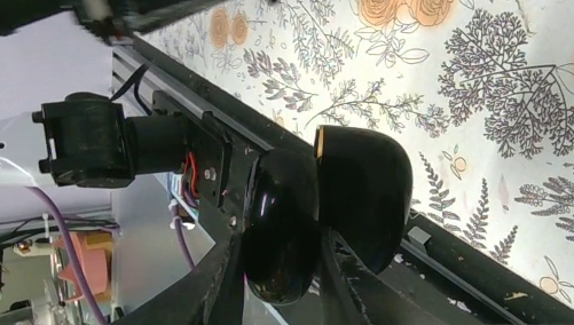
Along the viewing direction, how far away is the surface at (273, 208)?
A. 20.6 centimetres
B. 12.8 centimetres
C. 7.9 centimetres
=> B.
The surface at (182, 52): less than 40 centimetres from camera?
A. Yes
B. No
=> B.
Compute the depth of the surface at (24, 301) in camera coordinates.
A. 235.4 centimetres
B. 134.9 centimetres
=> B.
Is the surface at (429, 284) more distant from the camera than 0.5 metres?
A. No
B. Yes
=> A.
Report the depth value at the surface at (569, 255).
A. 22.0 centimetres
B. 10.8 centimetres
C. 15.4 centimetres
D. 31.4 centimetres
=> A.
